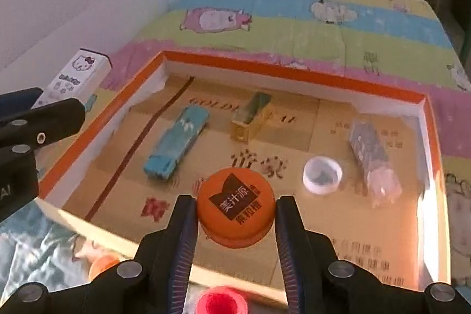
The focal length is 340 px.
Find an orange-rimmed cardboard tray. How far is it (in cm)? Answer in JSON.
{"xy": [110, 201], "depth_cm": 25.2}
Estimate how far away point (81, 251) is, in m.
0.21
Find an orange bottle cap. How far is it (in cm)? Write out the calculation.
Position in the image: (234, 201)
Edge pixels: (235, 168), (235, 247)
Apparent size = 247 − 168 = 79 px
Real size ≈ 3.0 cm
Depth = focal length × real size ÷ apparent size = 340 × 3.0 ÷ 79 = 12.9 cm
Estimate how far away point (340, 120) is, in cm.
32.1
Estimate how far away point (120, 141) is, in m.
0.30
